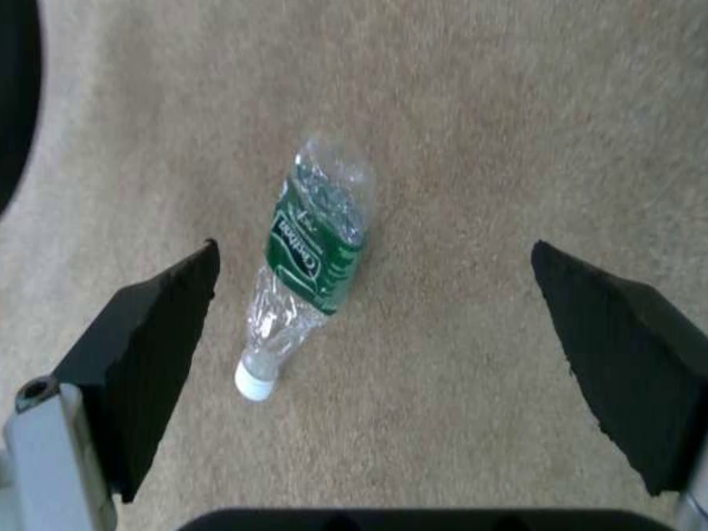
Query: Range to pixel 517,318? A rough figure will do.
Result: Depth: 0.23 m.
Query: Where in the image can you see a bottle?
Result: 310,255
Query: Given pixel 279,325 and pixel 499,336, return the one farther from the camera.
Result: Pixel 279,325, I'd say.
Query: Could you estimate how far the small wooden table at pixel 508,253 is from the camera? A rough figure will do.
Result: There isn't a small wooden table in this view.
